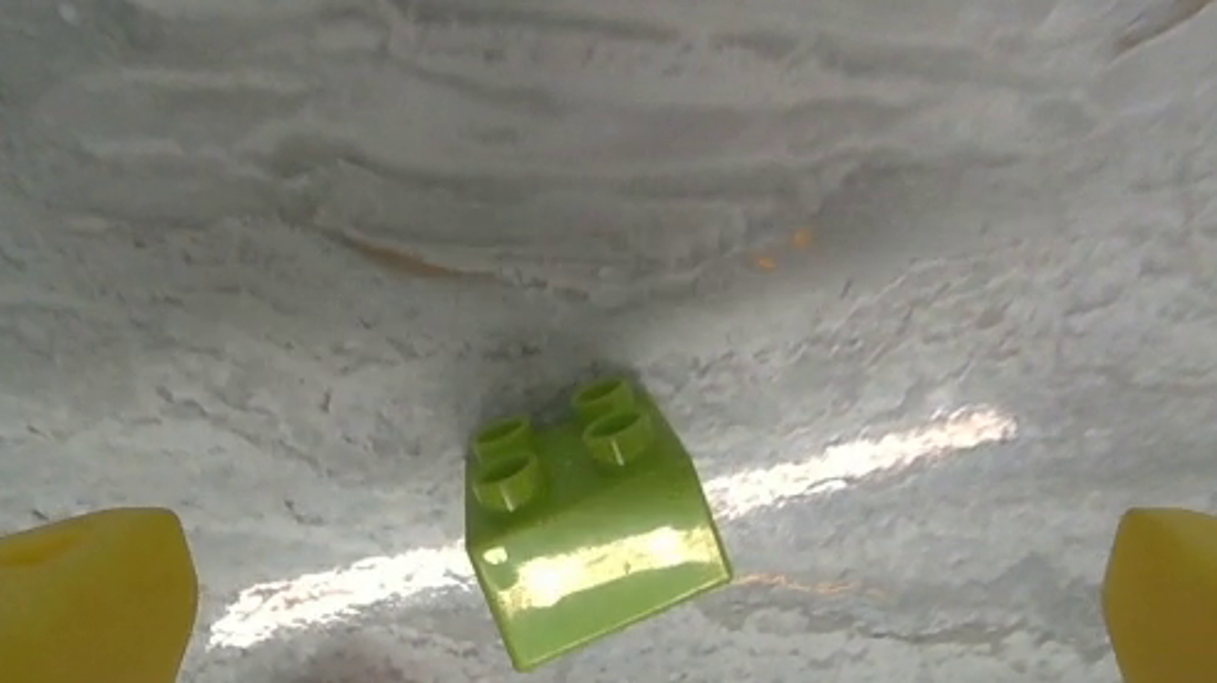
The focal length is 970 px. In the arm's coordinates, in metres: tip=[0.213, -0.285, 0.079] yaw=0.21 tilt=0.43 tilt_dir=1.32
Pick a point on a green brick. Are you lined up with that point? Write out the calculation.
Green brick: at (582, 525)
Where the gripper would land: (584, 433)
Offset right in the picture ≈ -0.001 m
Offset up in the picture ≈ -0.010 m
Picture right, in the arm's axes = (cos(yaw), sin(yaw)) = (cos(0.21), sin(0.21)) = (0.978, 0.208)
Picture up, in the arm's axes = (-sin(yaw), cos(yaw)) = (-0.208, 0.978)
Move = offset right × picture right + offset up × picture up = -0.001 × (0.978, 0.208) + (-0.010) × (-0.208, 0.978) = (0.001, -0.010) m
Target = tip + move = (0.213, -0.285) + (0.001, -0.010) = (0.214, -0.295) m
Distance to move = √(0.001² + (-0.010)²) = 0.010 m
Lined up (within 0.02 m)? 0.010 < 0.02, so yes
